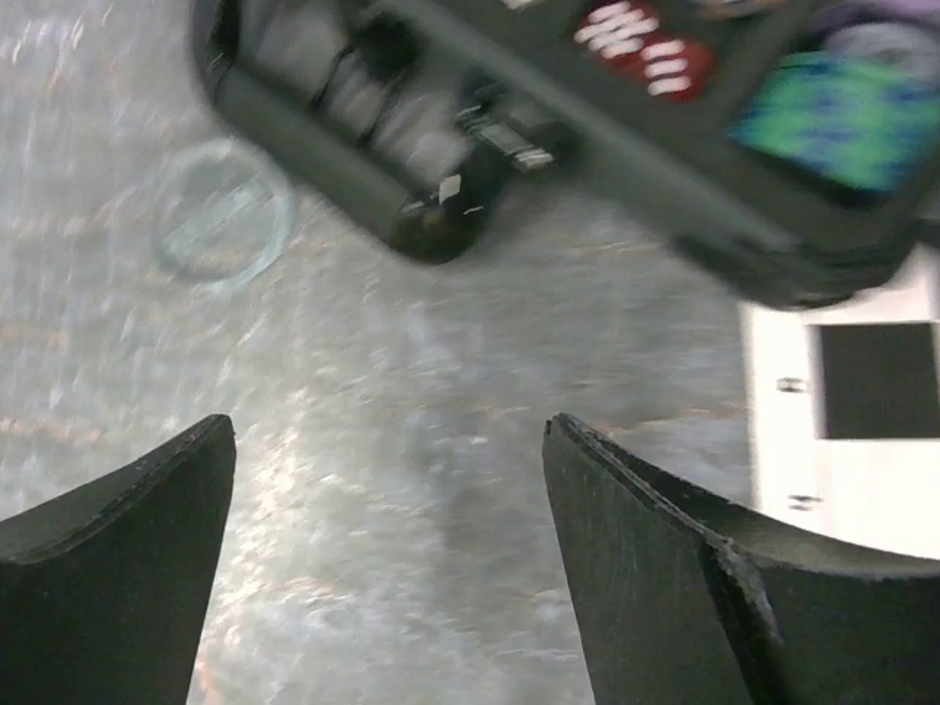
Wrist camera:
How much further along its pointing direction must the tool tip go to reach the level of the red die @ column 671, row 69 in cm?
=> 9.0
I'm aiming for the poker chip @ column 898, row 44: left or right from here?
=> right
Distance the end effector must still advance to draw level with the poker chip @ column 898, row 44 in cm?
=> 7.6
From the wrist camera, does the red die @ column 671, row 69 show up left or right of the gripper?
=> right
